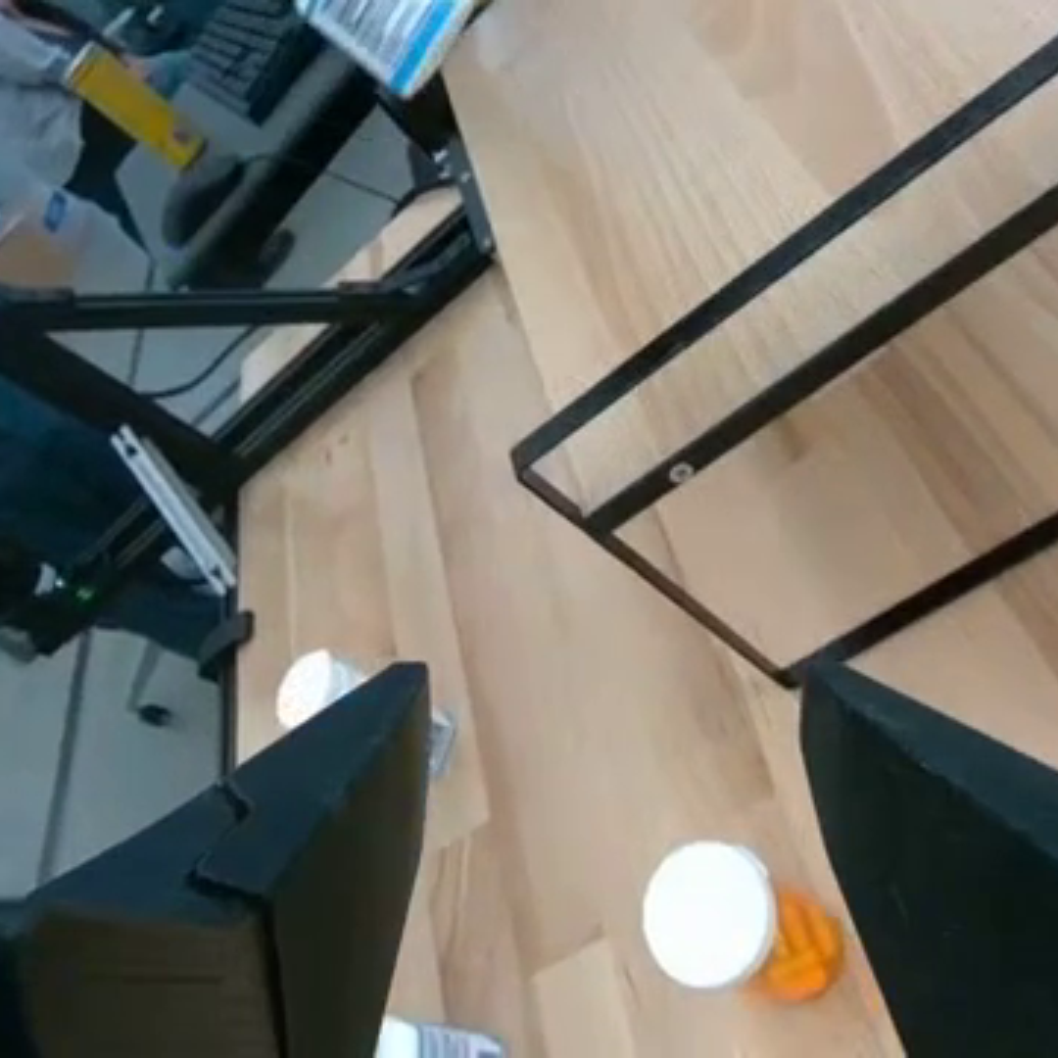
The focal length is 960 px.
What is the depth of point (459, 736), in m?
0.509
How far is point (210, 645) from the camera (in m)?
0.705
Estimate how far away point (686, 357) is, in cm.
26.8
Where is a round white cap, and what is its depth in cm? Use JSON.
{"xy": [709, 906], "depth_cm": 30.2}
